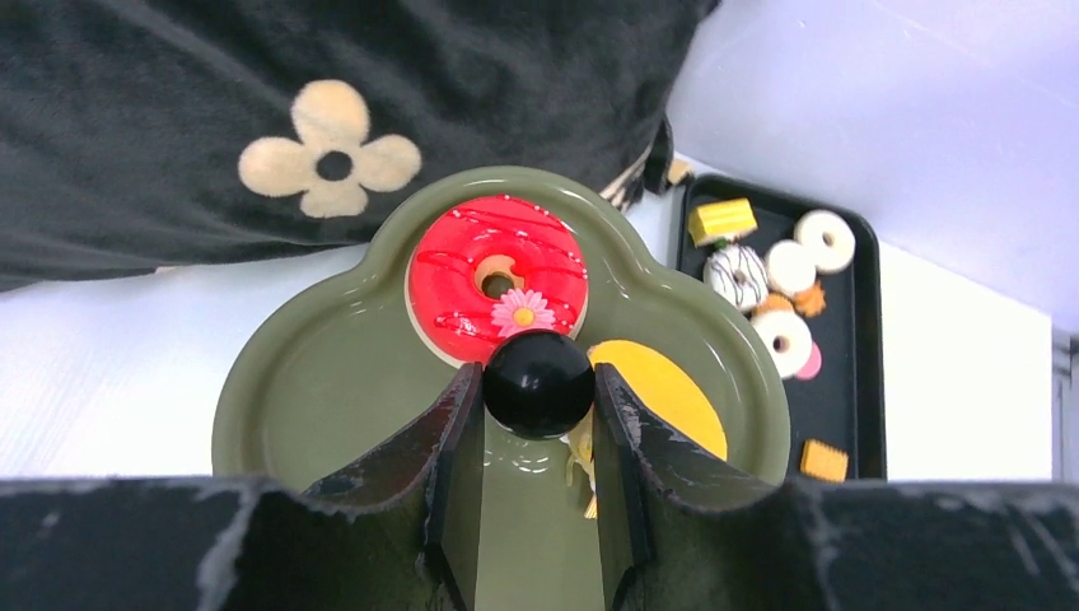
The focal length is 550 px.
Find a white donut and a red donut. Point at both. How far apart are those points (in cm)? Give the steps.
White donut: pixel (822, 229), depth: about 59.6 cm
Red donut: pixel (496, 283), depth: about 20.3 cm
Gap in the image plane: about 32.6 cm
Depth gap = 59.6 - 20.3 = 39.3 cm
Distance = sqrt(gap in the image plane^2 + depth gap^2) = sqrt(32.6^2 + 39.3^2) = 51.1 cm
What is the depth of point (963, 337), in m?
0.641
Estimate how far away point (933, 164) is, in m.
0.523
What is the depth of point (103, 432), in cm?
42.1
